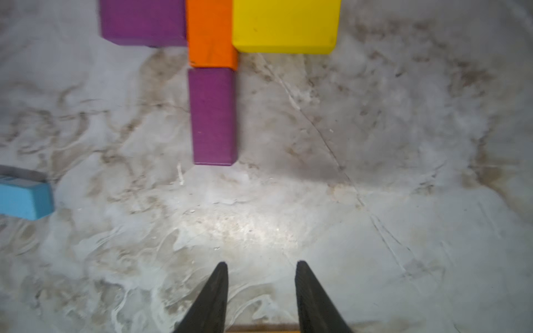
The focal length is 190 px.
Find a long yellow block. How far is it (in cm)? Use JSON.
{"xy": [274, 25], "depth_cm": 10.8}
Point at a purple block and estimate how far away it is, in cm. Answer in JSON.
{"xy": [211, 82], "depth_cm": 11.9}
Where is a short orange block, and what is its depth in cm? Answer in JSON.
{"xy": [211, 50], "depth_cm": 11.5}
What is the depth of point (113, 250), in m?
0.178
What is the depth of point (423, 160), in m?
0.125
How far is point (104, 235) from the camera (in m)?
0.175
